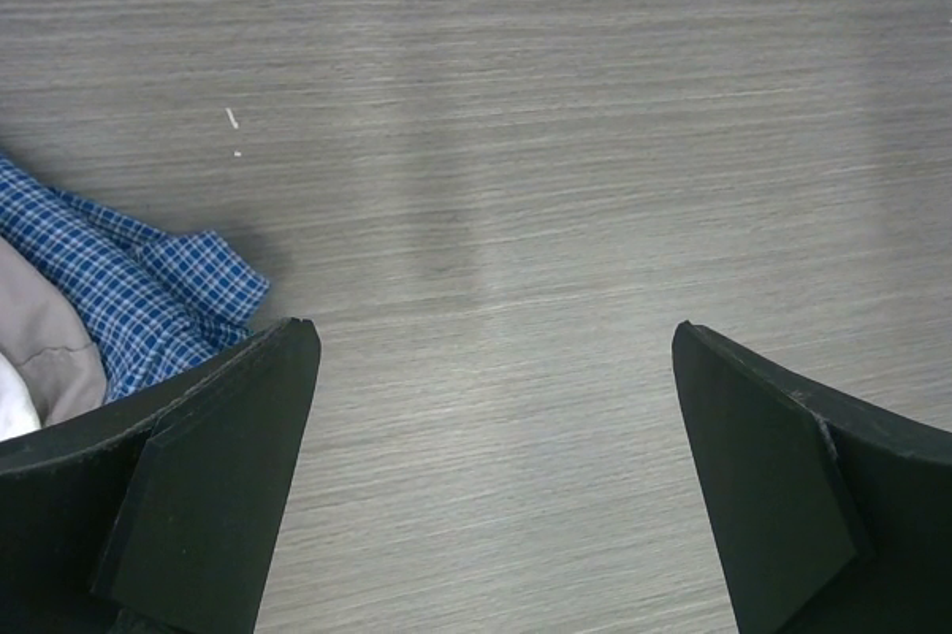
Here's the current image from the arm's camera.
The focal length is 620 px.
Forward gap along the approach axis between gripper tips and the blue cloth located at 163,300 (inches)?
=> 2.9
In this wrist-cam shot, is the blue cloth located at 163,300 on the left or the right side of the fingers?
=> left
